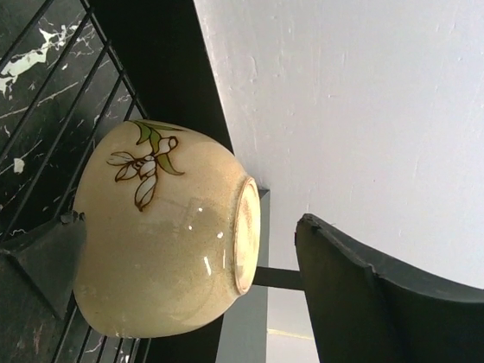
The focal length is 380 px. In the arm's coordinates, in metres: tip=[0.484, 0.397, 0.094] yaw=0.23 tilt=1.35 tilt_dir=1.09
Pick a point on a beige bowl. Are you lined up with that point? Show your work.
Beige bowl: pixel (167, 200)
Where the gripper would land if it went straight down: (187, 217)
Gap right in the image ≈ -0.005 m
Gap up in the image ≈ 0.007 m
Image right, in the arm's axes = (cos(yaw), sin(yaw)) = (cos(0.23), sin(0.23)) = (0.974, 0.228)
Image up, in the arm's axes = (-sin(yaw), cos(yaw)) = (-0.228, 0.974)
Move = gap right × image right + gap up × image up = -0.005 × (0.974, 0.228) + 0.007 × (-0.228, 0.974) = (-0.006, 0.006) m
New position = tip + move = (0.484, 0.397) + (-0.006, 0.006) = (0.478, 0.403) m
Length of the move = √((-0.006)² + 0.006²) = 0.008 m
Lined up (within 0.02 m)? 0.008 < 0.02, so yes
